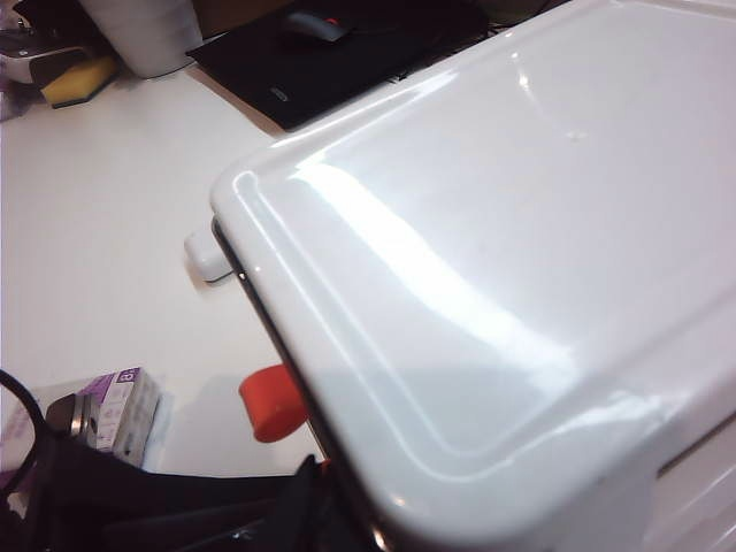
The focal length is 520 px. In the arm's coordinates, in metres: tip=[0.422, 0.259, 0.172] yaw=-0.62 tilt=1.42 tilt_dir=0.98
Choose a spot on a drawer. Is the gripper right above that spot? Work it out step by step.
Drawer: at (483, 289)
Where the gripper would land: (325, 477)
Offset right in the image ~ 0.032 m
Offset up in the image ~ 0.027 m
Image right, in the arm's axes = (cos(yaw), sin(yaw)) = (cos(-0.62), sin(-0.62)) = (0.814, -0.581)
Image up, in the arm's axes = (-sin(yaw), cos(yaw)) = (0.581, 0.814)
Move = offset right * image right + offset up * image up = 0.032 * (0.814, -0.581) + 0.027 * (0.581, 0.814) = (0.042, 0.003) m
Goal = tip + move = (0.422, 0.259) + (0.042, 0.003) = (0.464, 0.262) m
Distance to move = sqrt(0.042**2 + 0.003**2) = 0.042 m
Lined up (within 0.02 m)? 0.042 >= 0.02, so no
